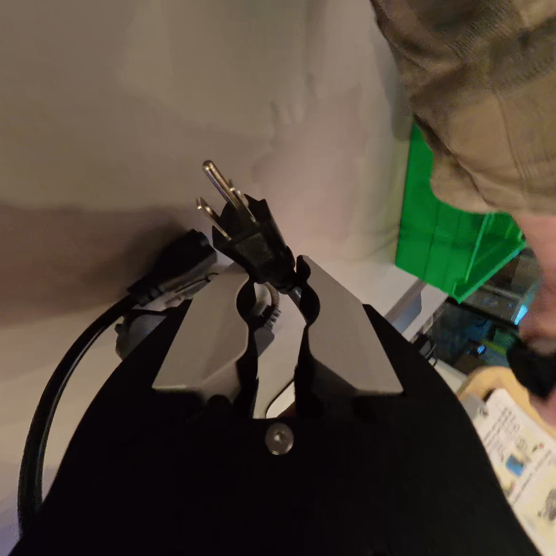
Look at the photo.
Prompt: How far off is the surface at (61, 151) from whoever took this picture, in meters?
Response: The surface at (61, 151) sits about 0.131 meters away.

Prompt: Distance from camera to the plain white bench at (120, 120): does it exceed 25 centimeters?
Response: No.

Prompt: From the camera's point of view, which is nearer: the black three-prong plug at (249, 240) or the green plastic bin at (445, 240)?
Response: The black three-prong plug is in front.

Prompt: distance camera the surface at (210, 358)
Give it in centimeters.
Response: I'd estimate 7.1 centimeters.

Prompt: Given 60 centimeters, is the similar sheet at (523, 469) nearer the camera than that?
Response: Yes.

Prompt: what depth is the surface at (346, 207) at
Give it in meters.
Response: Approximately 0.272 meters.

